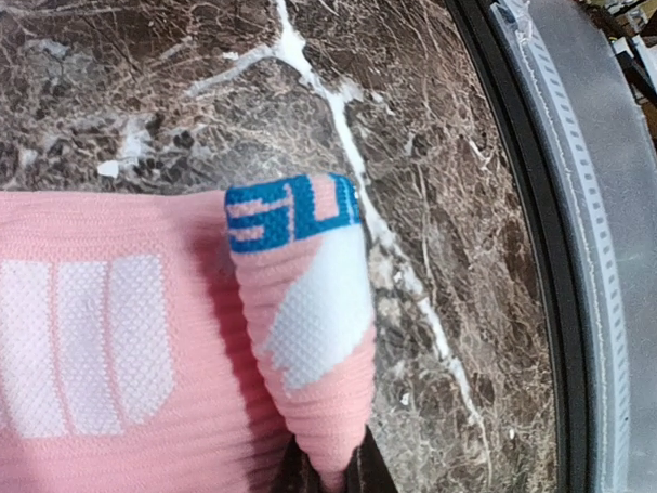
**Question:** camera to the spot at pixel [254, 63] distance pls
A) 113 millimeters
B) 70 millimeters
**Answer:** A

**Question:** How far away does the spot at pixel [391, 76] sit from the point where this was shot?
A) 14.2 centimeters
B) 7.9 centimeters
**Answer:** A

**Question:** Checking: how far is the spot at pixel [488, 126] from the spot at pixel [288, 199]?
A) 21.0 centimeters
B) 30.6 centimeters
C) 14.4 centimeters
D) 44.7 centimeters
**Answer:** C

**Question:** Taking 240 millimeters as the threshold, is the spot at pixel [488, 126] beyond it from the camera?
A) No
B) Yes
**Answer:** A

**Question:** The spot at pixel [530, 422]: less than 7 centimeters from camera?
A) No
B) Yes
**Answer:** A

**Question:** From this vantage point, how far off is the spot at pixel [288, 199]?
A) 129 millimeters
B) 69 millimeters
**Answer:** B

